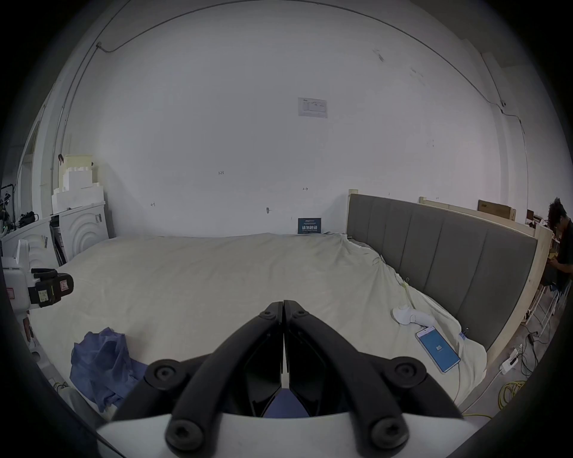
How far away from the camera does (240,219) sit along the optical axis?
1.21 m

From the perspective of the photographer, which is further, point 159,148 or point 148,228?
point 148,228

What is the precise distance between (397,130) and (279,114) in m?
1.03

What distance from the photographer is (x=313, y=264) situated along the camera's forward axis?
732 mm

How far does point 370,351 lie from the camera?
11.66 inches

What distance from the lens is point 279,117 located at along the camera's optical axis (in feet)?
3.46

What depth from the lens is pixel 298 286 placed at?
0.57m

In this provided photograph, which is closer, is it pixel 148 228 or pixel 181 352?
pixel 181 352

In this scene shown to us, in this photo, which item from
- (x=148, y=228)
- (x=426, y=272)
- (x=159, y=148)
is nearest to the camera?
(x=426, y=272)

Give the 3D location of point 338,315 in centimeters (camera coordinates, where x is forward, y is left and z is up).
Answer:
(42.4, -14.7, -24.1)

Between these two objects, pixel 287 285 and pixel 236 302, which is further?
pixel 287 285

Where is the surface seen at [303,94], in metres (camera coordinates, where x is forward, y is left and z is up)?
(1.013, -0.130, 1.016)

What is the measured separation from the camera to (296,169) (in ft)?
3.81

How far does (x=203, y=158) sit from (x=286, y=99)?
2.480 ft

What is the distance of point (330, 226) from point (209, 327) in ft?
3.60

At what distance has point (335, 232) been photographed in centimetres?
129.5

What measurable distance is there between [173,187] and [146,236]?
47.4 cm

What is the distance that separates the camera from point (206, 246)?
94.2 centimetres

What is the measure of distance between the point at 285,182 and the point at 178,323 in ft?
3.45

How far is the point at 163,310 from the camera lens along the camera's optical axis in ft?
1.29

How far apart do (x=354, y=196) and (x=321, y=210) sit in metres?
0.27

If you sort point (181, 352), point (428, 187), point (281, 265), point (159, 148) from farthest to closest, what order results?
point (428, 187)
point (159, 148)
point (281, 265)
point (181, 352)

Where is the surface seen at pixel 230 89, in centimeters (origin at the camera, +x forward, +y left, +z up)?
(95.1, 42.5, 106.6)
